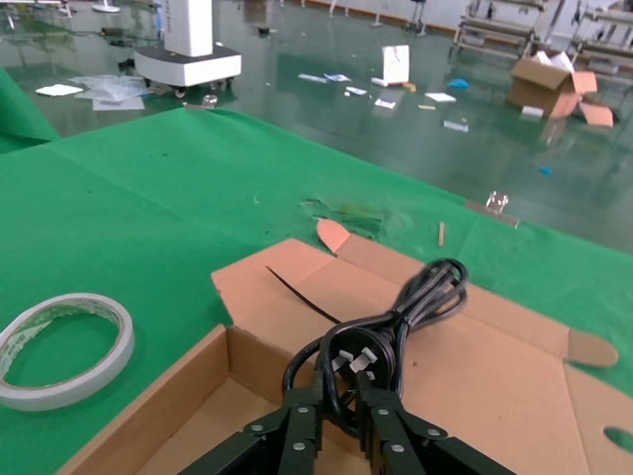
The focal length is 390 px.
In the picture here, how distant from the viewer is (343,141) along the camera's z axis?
2614 millimetres

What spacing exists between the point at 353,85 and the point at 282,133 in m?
3.307

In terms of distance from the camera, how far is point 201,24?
2649 mm

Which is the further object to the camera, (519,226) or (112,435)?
(519,226)

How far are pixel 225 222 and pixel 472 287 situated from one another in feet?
0.911

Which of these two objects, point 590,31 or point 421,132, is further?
point 590,31

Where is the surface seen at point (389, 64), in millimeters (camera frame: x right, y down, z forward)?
(660, -1637, 3605)

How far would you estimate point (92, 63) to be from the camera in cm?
307.0

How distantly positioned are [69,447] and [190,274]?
0.165 metres

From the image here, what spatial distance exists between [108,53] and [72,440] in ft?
12.990

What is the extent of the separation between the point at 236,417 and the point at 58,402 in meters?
0.115

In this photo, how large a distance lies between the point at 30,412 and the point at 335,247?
11.38 inches

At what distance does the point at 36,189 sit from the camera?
1.450ft

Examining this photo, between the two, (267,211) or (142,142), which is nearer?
(267,211)

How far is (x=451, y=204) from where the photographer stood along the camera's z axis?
0.545m

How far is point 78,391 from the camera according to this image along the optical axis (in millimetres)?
253

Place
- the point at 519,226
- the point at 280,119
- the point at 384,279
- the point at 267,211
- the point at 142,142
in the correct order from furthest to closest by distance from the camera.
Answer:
the point at 280,119, the point at 142,142, the point at 519,226, the point at 267,211, the point at 384,279

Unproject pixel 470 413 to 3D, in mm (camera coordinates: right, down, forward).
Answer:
(95, 108, 240)

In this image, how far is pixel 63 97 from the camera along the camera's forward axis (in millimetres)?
2458

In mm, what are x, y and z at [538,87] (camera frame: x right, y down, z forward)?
(2050, -1421, 3576)

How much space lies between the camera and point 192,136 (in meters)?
0.611

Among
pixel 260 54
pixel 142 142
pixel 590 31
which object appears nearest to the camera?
pixel 142 142

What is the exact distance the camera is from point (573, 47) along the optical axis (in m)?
5.506
